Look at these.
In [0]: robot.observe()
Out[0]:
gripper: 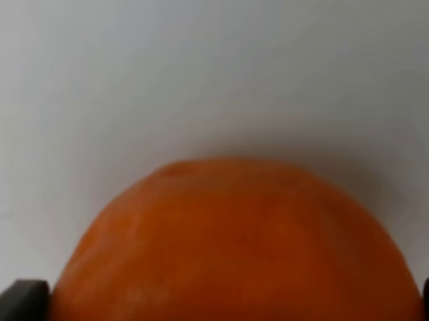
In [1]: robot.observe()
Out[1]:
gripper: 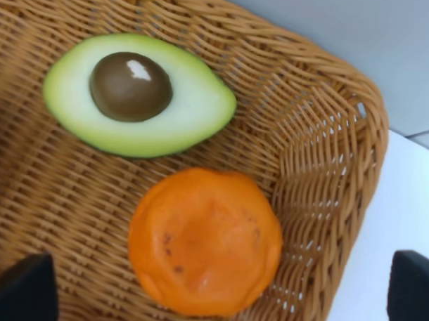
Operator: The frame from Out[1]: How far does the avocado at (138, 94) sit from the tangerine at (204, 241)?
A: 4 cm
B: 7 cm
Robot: B
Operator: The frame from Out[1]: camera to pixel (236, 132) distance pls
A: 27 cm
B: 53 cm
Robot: A
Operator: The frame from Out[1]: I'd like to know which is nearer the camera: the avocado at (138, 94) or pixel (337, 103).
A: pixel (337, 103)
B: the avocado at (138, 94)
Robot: B
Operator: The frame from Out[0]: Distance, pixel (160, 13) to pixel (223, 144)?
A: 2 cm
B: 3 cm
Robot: B
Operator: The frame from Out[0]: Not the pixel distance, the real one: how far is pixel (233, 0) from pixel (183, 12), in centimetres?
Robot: 1 cm
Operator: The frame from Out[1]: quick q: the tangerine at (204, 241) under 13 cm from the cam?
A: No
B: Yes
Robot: A
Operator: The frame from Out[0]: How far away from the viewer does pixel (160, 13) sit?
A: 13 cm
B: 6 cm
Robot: A
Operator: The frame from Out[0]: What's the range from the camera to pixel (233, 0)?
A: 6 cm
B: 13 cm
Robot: B
